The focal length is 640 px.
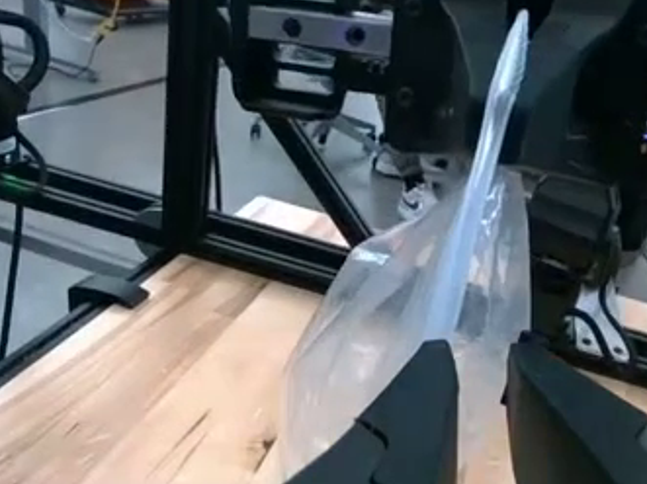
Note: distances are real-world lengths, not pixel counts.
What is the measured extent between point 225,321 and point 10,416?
183mm

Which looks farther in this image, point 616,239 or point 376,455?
point 616,239

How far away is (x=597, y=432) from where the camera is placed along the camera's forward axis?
6.7 centimetres

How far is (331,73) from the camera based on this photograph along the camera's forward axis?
0.702ft

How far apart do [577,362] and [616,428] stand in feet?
1.82

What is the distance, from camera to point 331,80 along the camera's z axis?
0.705ft

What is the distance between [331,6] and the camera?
204 mm

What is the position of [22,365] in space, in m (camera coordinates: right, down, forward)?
(-0.212, 0.089, 0.482)

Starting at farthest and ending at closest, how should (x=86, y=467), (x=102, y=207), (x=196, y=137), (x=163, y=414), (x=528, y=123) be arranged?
(x=102, y=207) → (x=196, y=137) → (x=163, y=414) → (x=86, y=467) → (x=528, y=123)

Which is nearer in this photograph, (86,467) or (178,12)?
(86,467)

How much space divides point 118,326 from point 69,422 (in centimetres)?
11.4

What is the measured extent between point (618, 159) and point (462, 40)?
58 millimetres

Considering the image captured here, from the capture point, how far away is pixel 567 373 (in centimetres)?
8.5

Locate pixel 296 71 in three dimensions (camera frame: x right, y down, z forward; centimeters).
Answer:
(-0.8, -5.7, 21.7)

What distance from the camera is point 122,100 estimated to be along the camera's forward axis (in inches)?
133.24

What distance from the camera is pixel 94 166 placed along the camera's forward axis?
259.4 centimetres

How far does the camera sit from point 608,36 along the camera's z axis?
148 millimetres
